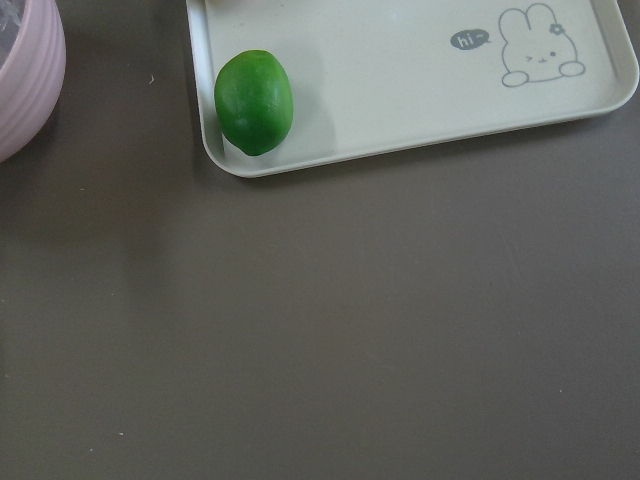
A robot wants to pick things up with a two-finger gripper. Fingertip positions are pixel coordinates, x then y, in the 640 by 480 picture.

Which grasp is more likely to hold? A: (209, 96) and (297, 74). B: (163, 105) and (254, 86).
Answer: A

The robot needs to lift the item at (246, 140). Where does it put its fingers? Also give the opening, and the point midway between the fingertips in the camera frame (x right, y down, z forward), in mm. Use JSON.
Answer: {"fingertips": [[207, 120], [309, 102]], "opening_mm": 73, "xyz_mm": [-44, -92, 328]}

